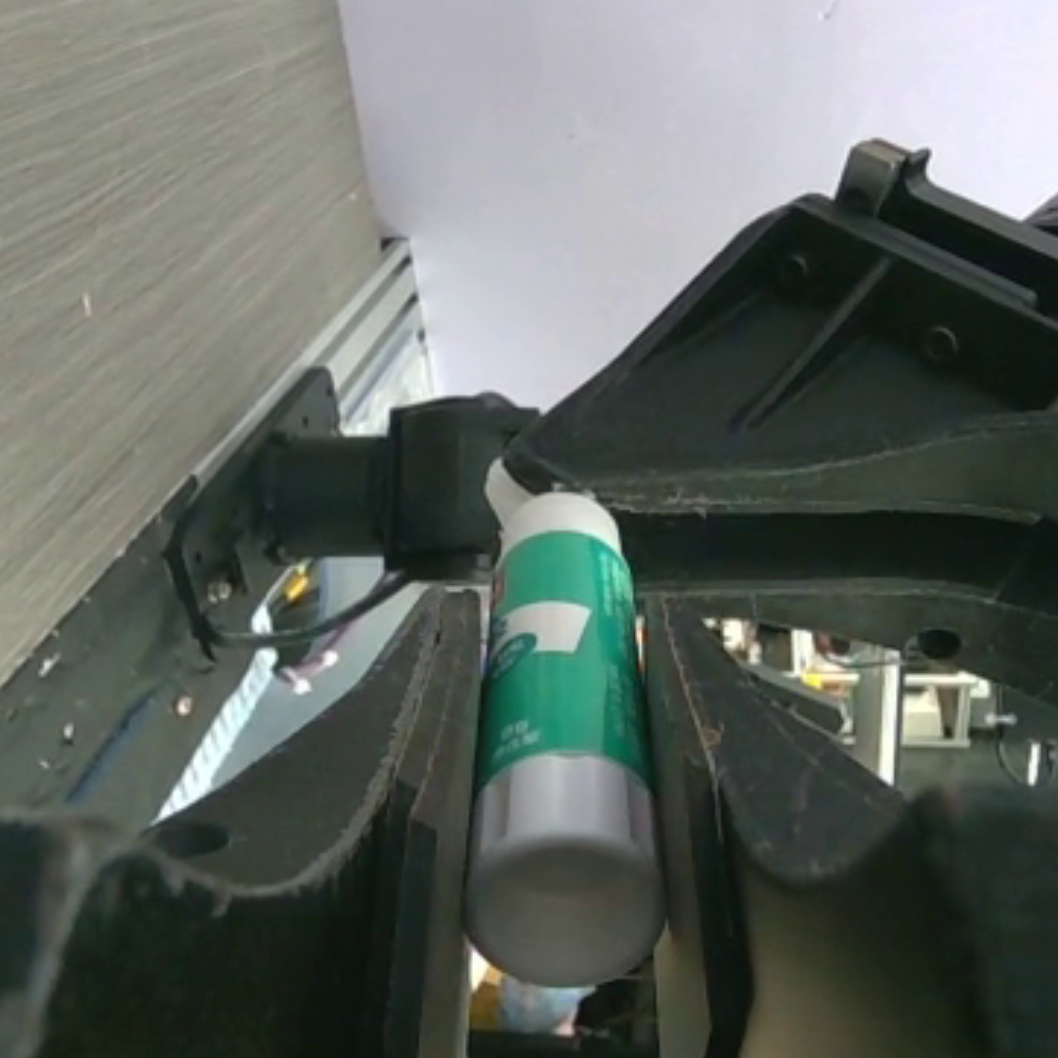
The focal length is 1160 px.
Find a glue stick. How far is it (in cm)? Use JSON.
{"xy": [567, 904], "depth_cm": 10.3}
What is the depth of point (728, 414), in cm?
18.7
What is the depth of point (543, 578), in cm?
14.3
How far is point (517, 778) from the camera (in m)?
0.11
